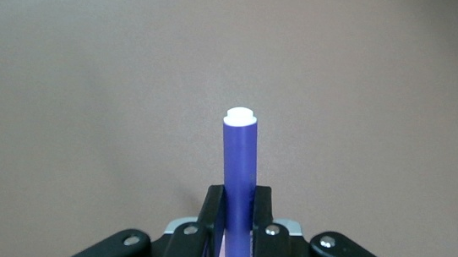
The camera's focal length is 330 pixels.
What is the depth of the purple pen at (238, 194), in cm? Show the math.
True size ≈ 1.3 cm
Endpoints: (226, 194), (253, 194)
Apparent size = 253 − 226 = 27 px
Distance = focal length × true size / apparent size = 330 × 1.3 / 27 = 15.9 cm
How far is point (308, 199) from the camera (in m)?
0.30
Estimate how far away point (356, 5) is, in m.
0.39
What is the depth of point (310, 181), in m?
0.31
